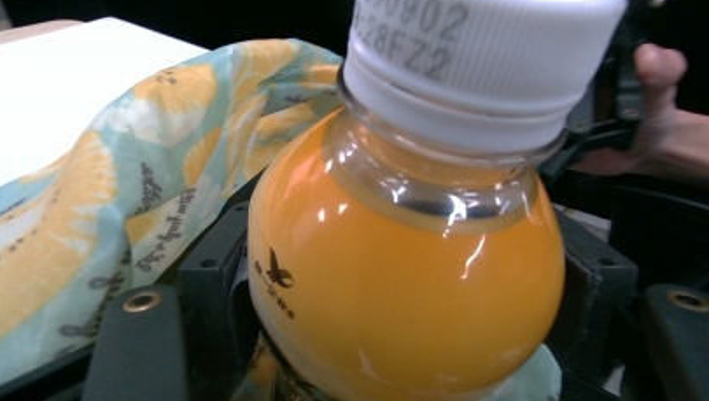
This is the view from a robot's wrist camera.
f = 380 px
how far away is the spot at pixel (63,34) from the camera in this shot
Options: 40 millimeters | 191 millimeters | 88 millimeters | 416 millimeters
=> 416 millimeters
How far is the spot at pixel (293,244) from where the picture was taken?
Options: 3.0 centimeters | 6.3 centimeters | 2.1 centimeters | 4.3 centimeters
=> 6.3 centimeters
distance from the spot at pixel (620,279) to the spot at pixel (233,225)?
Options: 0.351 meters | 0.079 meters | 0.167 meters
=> 0.079 meters
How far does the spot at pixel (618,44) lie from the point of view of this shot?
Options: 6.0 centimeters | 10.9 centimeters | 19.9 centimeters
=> 19.9 centimeters
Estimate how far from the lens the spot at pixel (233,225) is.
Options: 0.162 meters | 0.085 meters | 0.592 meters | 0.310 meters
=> 0.085 meters
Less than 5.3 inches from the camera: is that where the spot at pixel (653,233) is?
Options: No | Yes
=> No
